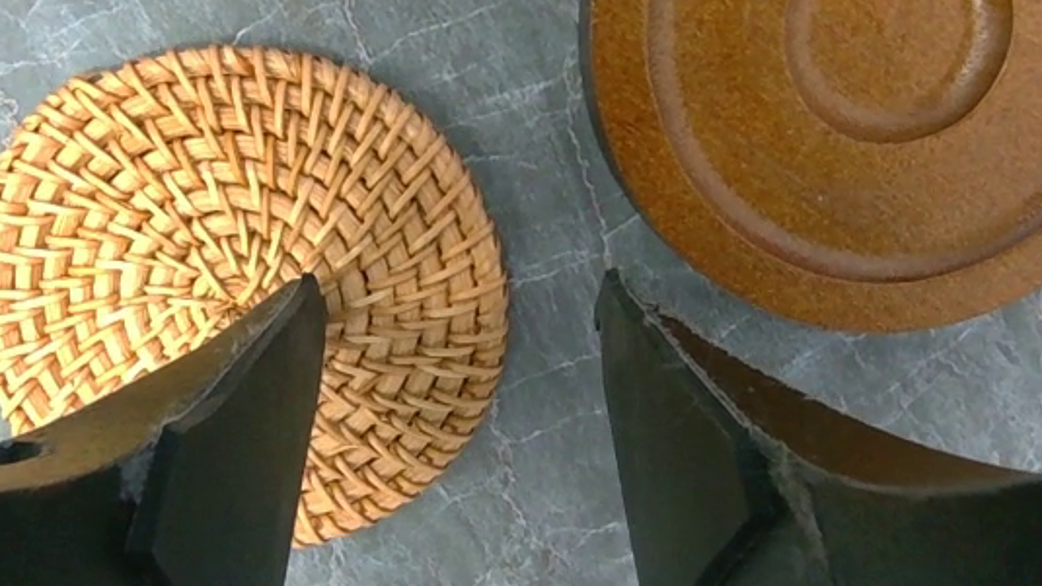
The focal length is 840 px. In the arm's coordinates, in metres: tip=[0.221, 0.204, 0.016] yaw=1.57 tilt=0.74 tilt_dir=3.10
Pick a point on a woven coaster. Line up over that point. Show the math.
Woven coaster: pixel (211, 174)
Where the gripper would land: (457, 285)
Gap right in the image ~ -0.044 m
Gap up in the image ~ 0.020 m
Image right, in the arm's axes = (cos(yaw), sin(yaw)) = (cos(1.57), sin(1.57)) = (0.001, 1.000)
Image up, in the arm's axes = (-sin(yaw), cos(yaw)) = (-1.000, 0.001)
Move = gap right * image right + gap up * image up = -0.044 * (0.001, 1.000) + 0.020 * (-1.000, 0.001) = (-0.020, -0.044) m
Goal = tip + move = (0.221, 0.204) + (-0.020, -0.044) = (0.201, 0.160) m
Length of the move = sqrt((-0.020)**2 + (-0.044)**2) = 0.048 m
Already lined up (within 0.02 m)? 0.048 >= 0.02, so no
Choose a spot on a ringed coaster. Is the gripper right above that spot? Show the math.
Ringed coaster: pixel (898, 18)
Where the gripper would land: (457, 285)
Gap right in the image ~ 0.079 m
Gap up in the image ~ 0.048 m
Image right, in the arm's axes = (cos(yaw), sin(yaw)) = (cos(1.57), sin(1.57)) = (0.001, 1.000)
Image up, in the arm's axes = (-sin(yaw), cos(yaw)) = (-1.000, 0.001)
Move = gap right * image right + gap up * image up = 0.079 * (0.001, 1.000) + 0.048 * (-1.000, 0.001) = (-0.048, 0.079) m
Goal = tip + move = (0.221, 0.204) + (-0.048, 0.079) = (0.173, 0.283) m
Length of the move = sqrt((-0.048)**2 + 0.079**2) = 0.092 m
Lined up (within 0.02 m)? 0.092 >= 0.02, so no
